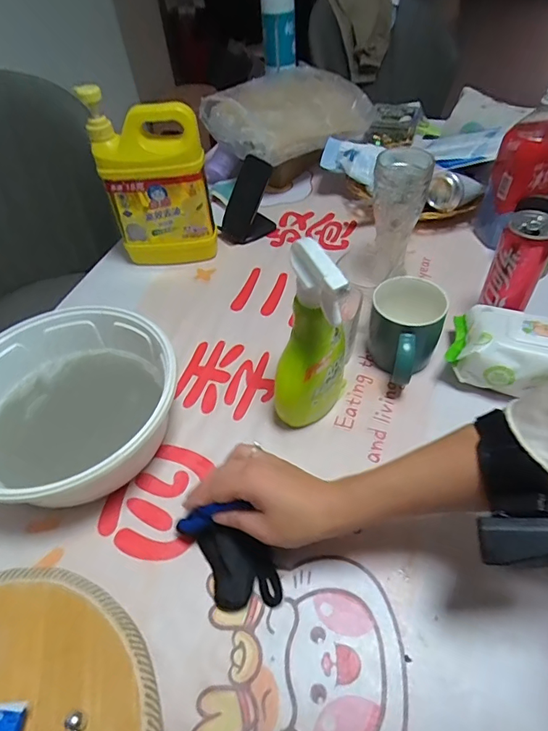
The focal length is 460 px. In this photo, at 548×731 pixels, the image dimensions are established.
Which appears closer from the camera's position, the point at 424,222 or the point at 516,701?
the point at 516,701

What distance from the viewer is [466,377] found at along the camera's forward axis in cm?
52.0

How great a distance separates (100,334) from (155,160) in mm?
250

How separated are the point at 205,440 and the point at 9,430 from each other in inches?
8.24

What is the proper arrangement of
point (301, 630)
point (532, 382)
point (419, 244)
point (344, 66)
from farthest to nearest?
point (344, 66) > point (419, 244) > point (532, 382) > point (301, 630)

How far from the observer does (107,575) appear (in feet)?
1.39

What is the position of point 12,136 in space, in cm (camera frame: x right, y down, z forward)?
(-58.5, -51.3, 102.3)

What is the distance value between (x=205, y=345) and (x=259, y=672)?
37.9 centimetres

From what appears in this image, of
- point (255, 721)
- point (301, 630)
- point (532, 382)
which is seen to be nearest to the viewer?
point (255, 721)

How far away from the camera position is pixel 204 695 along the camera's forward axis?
35.9cm

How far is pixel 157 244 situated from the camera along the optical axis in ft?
2.32

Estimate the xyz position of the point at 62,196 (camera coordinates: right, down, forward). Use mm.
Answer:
(-523, -419, 1131)

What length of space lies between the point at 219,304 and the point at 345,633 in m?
0.45

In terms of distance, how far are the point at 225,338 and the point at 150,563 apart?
314mm

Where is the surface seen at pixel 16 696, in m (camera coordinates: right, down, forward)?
(-0.203, 0.262, 0.361)

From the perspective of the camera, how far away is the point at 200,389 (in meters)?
0.56

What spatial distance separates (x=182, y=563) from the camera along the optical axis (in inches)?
16.84

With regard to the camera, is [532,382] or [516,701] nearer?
[516,701]

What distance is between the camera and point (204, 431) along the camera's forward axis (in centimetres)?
52.2

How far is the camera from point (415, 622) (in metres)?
0.38

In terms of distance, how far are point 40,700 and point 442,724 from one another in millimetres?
310

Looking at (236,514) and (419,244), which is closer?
(236,514)

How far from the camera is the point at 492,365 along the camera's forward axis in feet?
1.61
